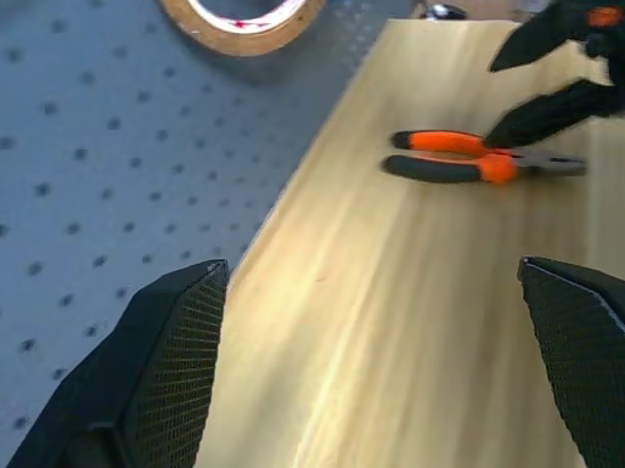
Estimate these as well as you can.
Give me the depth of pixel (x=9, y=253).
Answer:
About 7.6 inches
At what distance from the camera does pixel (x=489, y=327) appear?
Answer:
About 11.2 inches
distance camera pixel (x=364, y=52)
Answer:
About 19.8 inches
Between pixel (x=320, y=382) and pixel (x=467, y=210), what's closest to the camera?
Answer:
Pixel (x=320, y=382)
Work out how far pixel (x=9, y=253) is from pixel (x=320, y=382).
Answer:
About 6.7 inches
